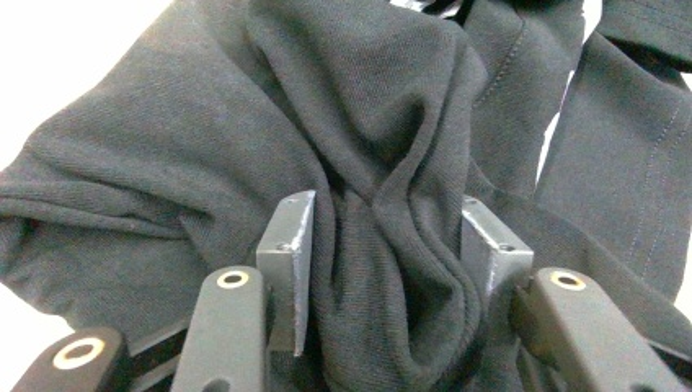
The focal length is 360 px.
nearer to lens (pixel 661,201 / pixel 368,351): pixel 368,351
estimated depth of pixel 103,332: 58 mm
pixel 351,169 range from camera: 99 mm
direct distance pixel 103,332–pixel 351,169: 66 mm
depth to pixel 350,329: 84 mm
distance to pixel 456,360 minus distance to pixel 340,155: -21 mm
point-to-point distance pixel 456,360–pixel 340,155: 58 mm
